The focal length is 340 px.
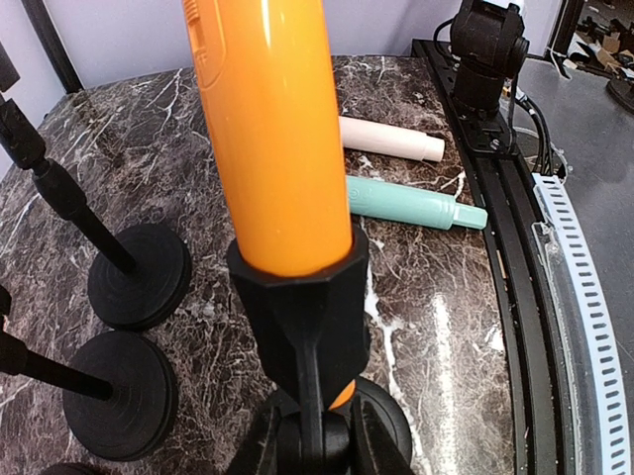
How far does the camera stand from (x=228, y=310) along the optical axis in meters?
0.271

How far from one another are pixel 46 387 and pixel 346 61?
0.572 m

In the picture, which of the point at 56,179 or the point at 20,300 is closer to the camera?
the point at 56,179

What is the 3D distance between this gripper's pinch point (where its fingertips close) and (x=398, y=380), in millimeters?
160

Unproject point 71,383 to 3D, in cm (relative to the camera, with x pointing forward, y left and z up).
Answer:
(17.4, 15.7, -9.6)

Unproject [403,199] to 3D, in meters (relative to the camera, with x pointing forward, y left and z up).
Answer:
(0.286, -0.082, 0.034)

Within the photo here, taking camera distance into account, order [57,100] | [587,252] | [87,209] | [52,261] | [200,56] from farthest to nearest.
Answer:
[57,100]
[52,261]
[587,252]
[87,209]
[200,56]

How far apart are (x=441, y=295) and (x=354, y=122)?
0.195m

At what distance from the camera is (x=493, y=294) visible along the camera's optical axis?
0.259 metres

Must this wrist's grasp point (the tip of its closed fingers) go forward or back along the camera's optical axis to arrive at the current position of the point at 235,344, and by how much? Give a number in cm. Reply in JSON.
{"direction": "forward", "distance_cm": 16.2}

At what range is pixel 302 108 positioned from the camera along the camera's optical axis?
0.211ft

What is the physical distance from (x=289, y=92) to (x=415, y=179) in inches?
11.63

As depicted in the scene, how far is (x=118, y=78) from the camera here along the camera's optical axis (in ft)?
1.973

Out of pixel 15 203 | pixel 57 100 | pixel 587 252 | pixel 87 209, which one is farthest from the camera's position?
pixel 57 100

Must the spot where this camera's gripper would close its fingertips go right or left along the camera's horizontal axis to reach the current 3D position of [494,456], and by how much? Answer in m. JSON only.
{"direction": "right", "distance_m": 0.134}

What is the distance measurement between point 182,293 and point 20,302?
0.219m

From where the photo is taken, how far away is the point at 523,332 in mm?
237

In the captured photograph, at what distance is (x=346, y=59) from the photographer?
0.483 m

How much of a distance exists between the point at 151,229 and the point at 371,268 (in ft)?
0.683

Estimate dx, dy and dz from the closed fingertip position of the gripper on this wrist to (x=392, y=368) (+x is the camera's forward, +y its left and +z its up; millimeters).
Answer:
(143, -60, -43)

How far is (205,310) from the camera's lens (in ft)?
0.893

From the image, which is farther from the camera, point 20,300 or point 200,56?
point 20,300

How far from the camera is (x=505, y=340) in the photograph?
237mm

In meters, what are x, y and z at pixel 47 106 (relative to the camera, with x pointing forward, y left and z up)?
(0.530, 0.551, 0.279)

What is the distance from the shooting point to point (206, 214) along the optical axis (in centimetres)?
32.8

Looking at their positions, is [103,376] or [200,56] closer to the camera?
[200,56]

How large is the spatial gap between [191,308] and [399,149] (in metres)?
0.253
